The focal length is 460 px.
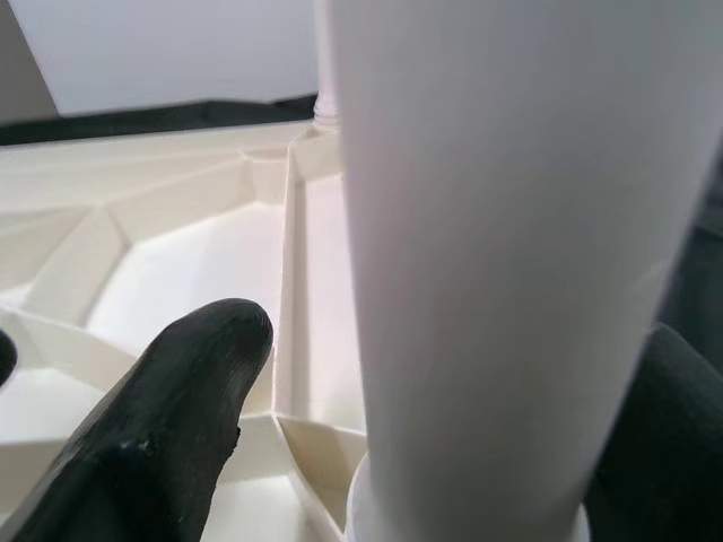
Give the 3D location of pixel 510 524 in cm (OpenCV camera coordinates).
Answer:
(2.0, 3.5, 6.2)

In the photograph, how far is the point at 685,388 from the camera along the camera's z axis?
0.063 metres

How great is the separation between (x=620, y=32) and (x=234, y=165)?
10.66 inches

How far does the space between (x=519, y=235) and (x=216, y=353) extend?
0.050 meters

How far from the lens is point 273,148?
298mm

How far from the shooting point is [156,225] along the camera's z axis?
0.844ft

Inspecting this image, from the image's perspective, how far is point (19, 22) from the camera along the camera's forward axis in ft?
1.504

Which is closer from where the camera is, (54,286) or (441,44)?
(441,44)

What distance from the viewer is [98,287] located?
21.9cm

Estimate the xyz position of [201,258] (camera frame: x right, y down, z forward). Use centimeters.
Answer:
(-8.2, -0.5, 23.5)

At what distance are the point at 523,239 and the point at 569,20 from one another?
0.075 ft

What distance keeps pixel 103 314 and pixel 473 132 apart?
0.201 metres

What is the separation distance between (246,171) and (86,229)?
0.314ft

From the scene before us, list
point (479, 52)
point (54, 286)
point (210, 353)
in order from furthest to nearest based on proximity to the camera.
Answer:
point (54, 286), point (210, 353), point (479, 52)

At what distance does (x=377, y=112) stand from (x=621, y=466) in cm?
5.8

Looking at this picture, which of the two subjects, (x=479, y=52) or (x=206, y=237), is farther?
(x=206, y=237)

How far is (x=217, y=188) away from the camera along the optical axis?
10.93 inches

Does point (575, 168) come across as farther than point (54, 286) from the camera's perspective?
No

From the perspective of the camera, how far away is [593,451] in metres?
0.065

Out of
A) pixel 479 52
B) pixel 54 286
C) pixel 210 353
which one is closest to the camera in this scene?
pixel 479 52

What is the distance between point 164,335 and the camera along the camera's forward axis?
0.075 m

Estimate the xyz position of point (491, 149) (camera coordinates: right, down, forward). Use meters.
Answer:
(0.014, -0.013, 0.049)

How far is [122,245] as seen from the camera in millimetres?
244
